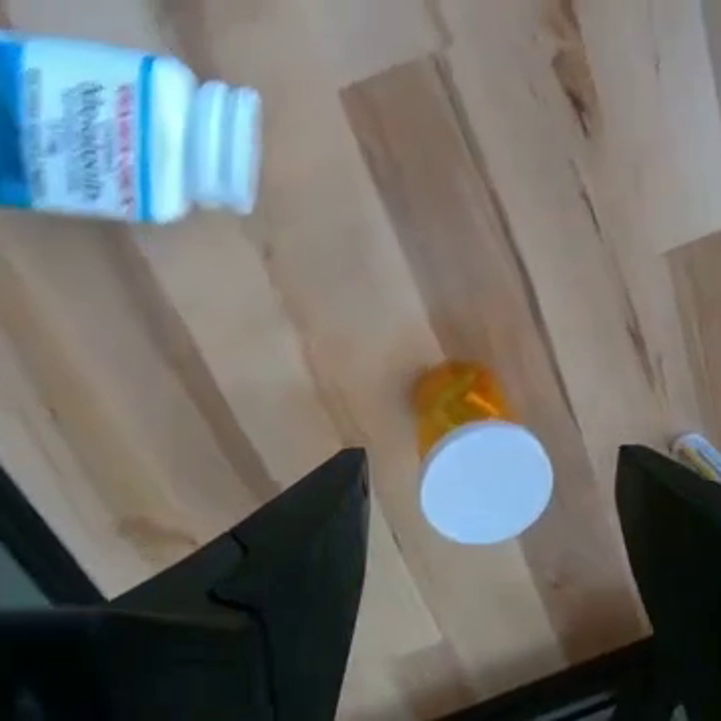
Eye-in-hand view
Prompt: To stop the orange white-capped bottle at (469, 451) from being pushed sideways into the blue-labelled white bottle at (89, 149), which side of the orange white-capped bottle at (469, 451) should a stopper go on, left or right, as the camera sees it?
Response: left

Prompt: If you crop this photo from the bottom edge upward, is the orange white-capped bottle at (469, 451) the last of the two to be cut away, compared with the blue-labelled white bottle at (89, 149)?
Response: no

